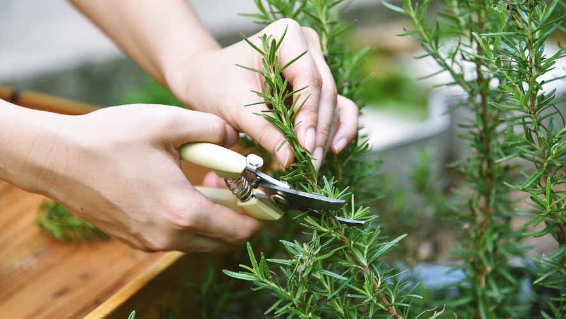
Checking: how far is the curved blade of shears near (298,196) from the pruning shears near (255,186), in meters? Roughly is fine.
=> 0.05 meters
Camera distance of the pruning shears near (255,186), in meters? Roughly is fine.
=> 0.53 meters
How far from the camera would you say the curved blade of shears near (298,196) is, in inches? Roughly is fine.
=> 19 inches
